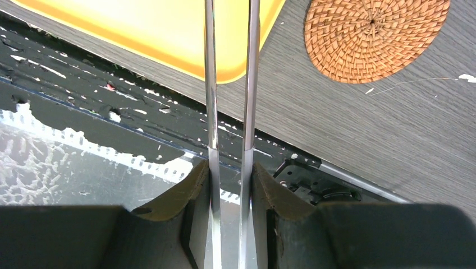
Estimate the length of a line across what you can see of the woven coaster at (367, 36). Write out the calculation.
Physical size ≈ 10.3 cm
Opposite edges: (305, 41), (431, 41)
Size in pixels = 431 - 305 = 126 px
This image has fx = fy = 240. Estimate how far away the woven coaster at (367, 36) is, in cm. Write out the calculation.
Distance from the camera = focal length · physical size / size in pixels = 240 · 10.3 / 126 = 19.6 cm
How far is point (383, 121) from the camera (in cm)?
25.9
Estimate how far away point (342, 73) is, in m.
0.222
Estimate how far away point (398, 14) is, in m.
0.188
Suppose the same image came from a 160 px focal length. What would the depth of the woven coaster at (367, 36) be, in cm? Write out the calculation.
Distance from the camera = focal length · physical size / size in pixels = 160 · 10.3 / 126 = 13.1 cm
